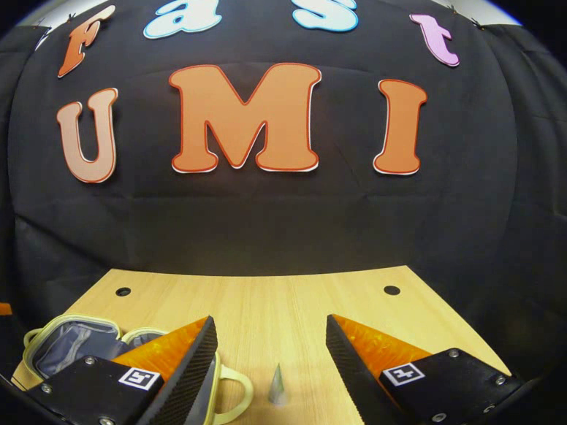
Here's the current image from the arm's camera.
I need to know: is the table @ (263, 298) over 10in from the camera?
yes
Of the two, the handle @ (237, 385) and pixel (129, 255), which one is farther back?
pixel (129, 255)
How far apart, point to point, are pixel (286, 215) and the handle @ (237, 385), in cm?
approximately 46.3cm
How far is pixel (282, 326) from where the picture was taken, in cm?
approximately 49.3cm
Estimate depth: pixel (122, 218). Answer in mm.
approximately 549mm
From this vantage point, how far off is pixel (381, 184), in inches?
approximately 23.2in
